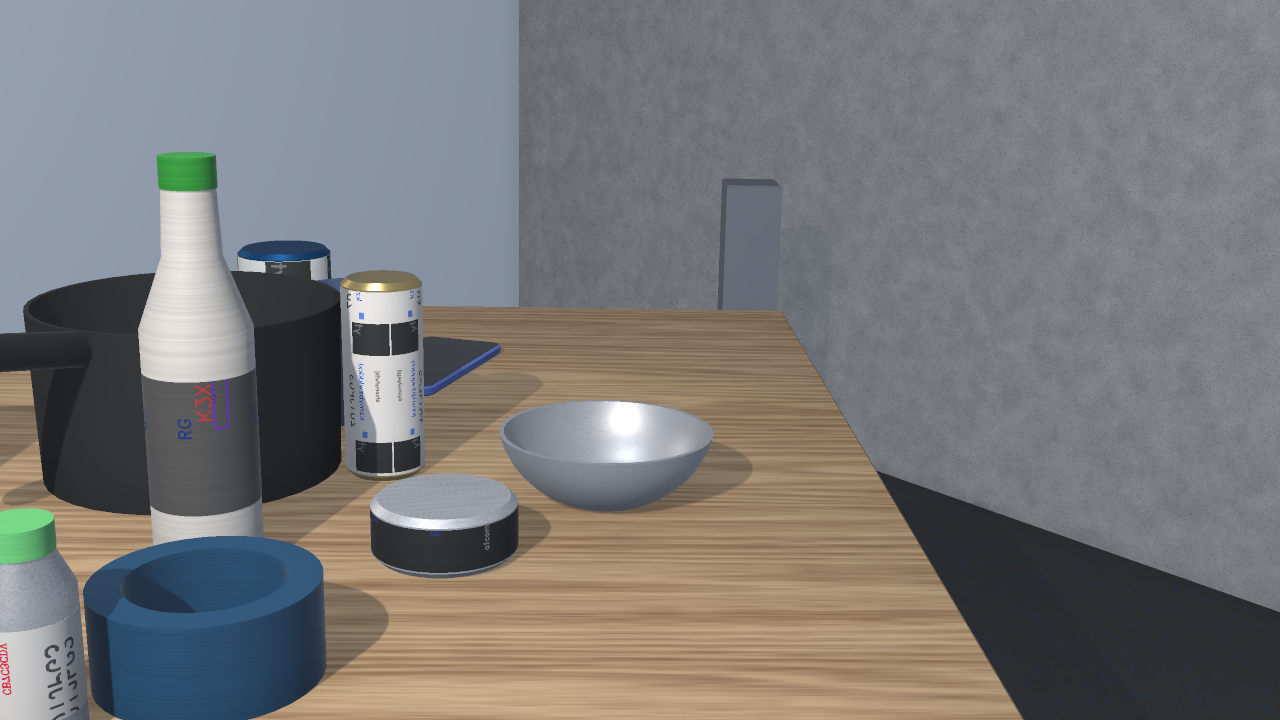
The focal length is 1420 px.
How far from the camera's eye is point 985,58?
336.1cm

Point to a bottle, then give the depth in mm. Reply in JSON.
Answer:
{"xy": [198, 369], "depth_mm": 748}

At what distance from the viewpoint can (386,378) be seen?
92.5 centimetres

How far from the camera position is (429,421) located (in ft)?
3.534

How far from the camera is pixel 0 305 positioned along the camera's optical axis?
3908mm

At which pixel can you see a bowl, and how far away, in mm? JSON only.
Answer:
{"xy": [605, 443], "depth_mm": 976}

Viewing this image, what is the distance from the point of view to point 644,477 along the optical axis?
86.2 centimetres

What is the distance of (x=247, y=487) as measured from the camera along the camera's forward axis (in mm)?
781

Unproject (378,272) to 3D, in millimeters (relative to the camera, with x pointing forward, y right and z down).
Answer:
(947, -174, -58)

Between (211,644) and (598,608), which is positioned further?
(598,608)

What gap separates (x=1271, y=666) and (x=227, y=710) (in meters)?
2.576

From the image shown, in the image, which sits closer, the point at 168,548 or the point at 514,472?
the point at 168,548

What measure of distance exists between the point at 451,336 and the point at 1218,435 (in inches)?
87.52

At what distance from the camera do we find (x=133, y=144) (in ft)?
13.282

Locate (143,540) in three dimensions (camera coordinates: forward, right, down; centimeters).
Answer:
(83.7, -29.3, 10.6)

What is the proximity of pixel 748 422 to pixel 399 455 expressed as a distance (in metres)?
0.286

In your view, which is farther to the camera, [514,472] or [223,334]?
[514,472]

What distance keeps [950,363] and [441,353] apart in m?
2.520

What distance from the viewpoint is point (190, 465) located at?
76.0 cm
